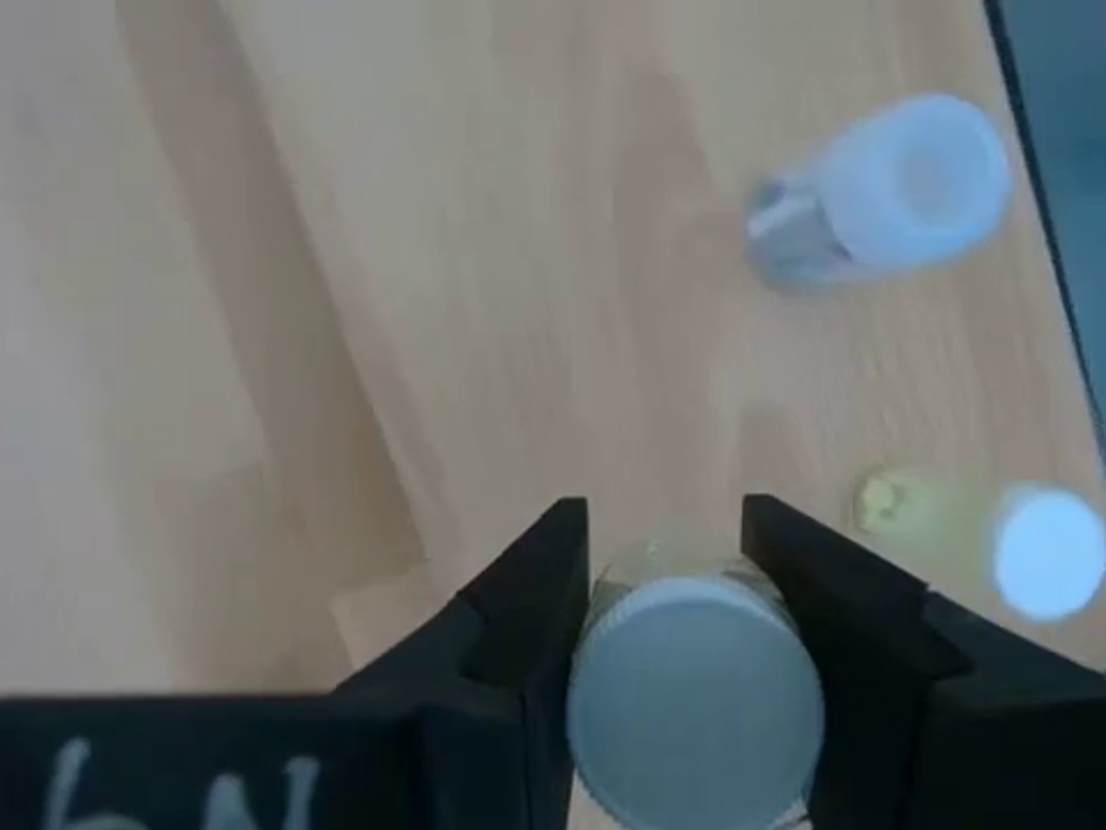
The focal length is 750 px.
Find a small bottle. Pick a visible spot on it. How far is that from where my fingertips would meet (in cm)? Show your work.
Where the fingertips would meet: pixel (658, 538), depth ≈ 10.9 cm
Small bottle: pixel (895, 204), depth ≈ 15.0 cm
Forward = object depth - fingertip depth = 15.0 - 10.9 = 4.1 cm
Right of the fingertips ≈ 5.2 cm
Down from the fingertips ≈ -6.0 cm
Straight-line distance = √(forward² + right² + down²) = √(4.1² + 5.2² + (-6.0)²) = 8.9 cm
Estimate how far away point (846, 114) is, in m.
0.205
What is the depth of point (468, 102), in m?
0.190
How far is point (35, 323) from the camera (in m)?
0.216
